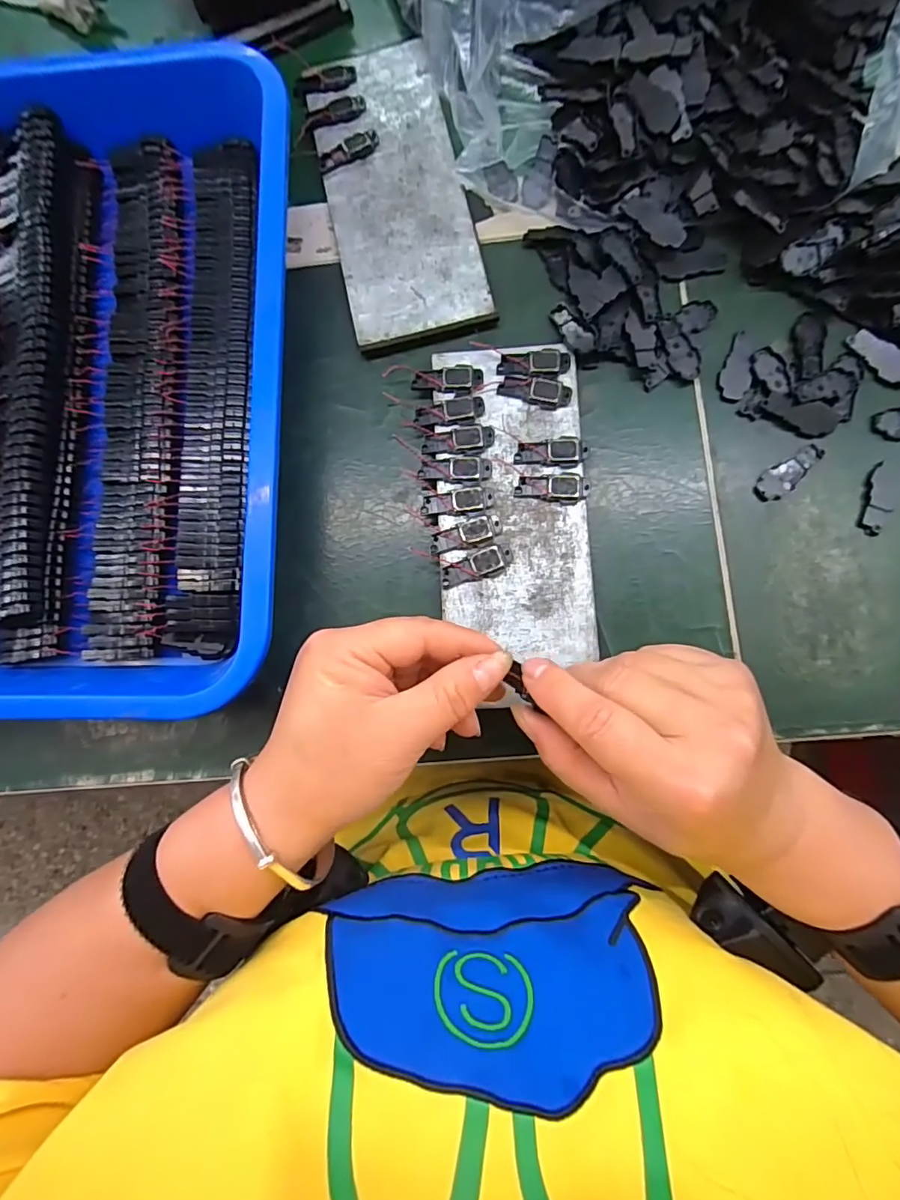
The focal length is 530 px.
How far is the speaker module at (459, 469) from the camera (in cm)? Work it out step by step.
Endpoints: (419, 470), (491, 469)
Actual span: about 3.9 cm
Apparent span = sqrt((491 - 419)^2 + (470 - 469)^2) = 72 px
Distance = focal length * actual span / apparent span = 530 * 3.9 / 72 = 28.7 cm
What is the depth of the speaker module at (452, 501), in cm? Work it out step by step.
Endpoints: (421, 506), (492, 497)
Actual span: about 3.8 cm
Apparent span = sqrt((492 - 421)^2 + (506 - 497)^2) = 72 px
Distance = focal length * actual span / apparent span = 530 * 3.8 / 72 = 28.0 cm
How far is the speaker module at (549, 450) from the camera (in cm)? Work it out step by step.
Endpoints: (516, 450), (586, 453)
Actual span: about 3.8 cm
Apparent span = sqrt((586 - 516)^2 + (453 - 450)^2) = 70 px
Distance = focal length * actual span / apparent span = 530 * 3.8 / 70 = 28.8 cm
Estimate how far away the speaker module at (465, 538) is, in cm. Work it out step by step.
Endpoints: (430, 545), (501, 526)
Actual span: about 3.9 cm
Apparent span = sqrt((501 - 430)^2 + (545 - 526)^2) = 73 px
Distance = focal length * actual span / apparent span = 530 * 3.9 / 73 = 28.3 cm
